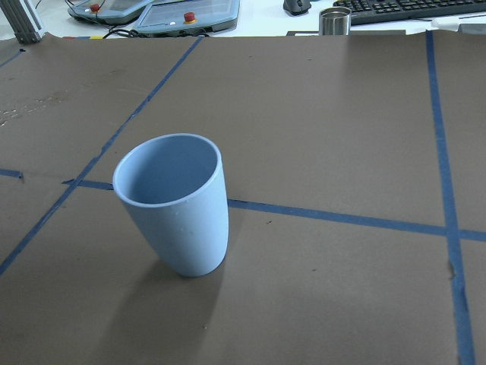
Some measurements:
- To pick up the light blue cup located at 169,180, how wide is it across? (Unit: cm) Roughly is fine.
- My estimate is 7 cm.
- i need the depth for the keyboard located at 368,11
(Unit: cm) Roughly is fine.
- It's roughly 87 cm from the lens.
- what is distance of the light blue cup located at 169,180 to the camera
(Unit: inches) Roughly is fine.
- Roughly 12 in from the viewpoint.
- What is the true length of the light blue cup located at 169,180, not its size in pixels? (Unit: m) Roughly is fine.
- 0.12 m, roughly.
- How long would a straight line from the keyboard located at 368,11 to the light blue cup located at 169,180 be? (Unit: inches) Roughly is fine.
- roughly 31 in
